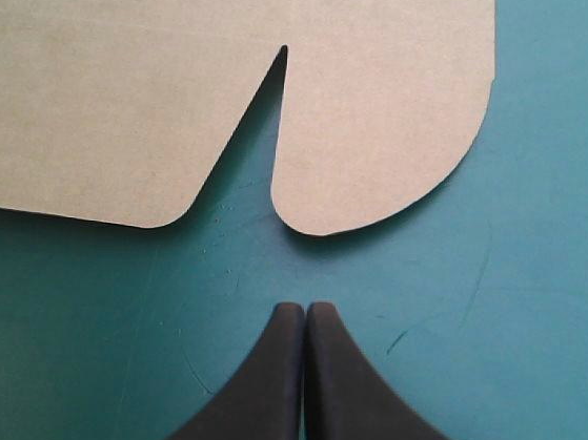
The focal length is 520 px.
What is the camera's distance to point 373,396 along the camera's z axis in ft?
0.267

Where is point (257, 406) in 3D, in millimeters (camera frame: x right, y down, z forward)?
(-5, 27, 77)

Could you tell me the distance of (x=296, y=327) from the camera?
0.342ft

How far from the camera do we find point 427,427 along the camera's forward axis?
73 mm

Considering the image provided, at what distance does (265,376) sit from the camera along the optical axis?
0.284 ft

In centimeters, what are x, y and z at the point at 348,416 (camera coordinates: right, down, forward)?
(0.8, 2.8, 7.5)

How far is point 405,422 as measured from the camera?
74 millimetres

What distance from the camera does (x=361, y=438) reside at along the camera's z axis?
69 mm

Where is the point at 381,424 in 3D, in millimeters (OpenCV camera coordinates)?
(12, 28, 73)

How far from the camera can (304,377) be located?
4.05 inches

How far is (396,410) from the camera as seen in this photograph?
78 millimetres

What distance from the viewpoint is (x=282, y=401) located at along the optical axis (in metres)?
0.079
